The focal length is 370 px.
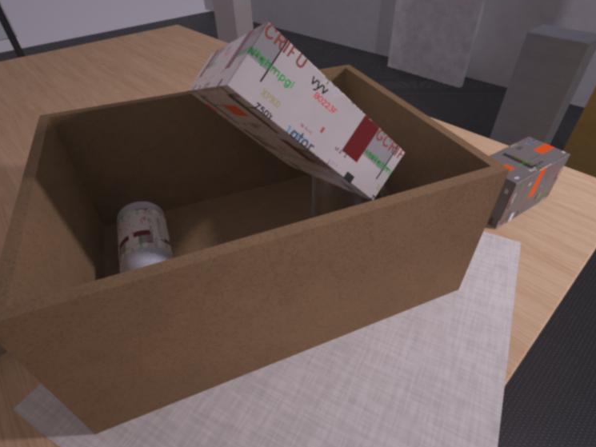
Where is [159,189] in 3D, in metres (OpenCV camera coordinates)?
(-0.198, -0.048, 0.529)

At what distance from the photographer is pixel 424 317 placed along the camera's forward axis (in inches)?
16.07

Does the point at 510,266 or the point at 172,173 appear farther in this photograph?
the point at 172,173

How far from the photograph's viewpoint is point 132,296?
0.24 meters

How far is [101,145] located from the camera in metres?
0.46

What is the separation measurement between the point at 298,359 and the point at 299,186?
0.29 m

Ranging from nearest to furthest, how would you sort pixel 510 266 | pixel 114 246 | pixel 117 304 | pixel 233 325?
1. pixel 117 304
2. pixel 233 325
3. pixel 510 266
4. pixel 114 246

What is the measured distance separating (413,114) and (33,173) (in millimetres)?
383

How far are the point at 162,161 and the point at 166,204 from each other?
0.238ft

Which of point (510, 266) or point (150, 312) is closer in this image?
point (150, 312)

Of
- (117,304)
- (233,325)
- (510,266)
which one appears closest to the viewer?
(117,304)

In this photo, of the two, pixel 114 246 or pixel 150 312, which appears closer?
pixel 150 312

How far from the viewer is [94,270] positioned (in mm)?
427

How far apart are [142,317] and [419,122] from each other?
1.094 ft

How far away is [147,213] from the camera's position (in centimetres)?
46.3

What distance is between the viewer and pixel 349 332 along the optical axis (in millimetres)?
395

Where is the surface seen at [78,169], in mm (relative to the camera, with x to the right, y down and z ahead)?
(-278, -68, 468)

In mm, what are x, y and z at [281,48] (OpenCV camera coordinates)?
(-12, -127, 265)

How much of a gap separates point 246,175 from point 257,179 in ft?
0.07

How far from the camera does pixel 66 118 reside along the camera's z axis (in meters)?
0.43

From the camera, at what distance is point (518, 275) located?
45.0 cm

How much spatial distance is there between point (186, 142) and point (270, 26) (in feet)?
0.91

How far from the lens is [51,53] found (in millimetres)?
1150
